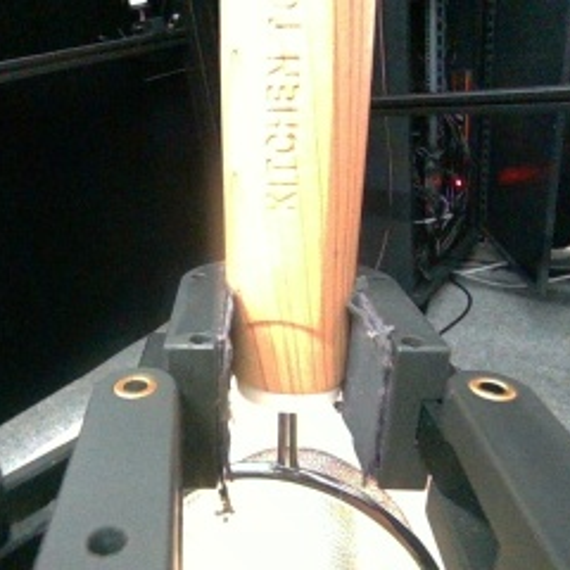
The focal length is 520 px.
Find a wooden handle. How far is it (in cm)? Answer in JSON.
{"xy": [298, 41], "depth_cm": 8.2}
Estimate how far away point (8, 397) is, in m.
1.32
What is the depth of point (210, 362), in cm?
7.6
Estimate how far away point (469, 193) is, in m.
2.05
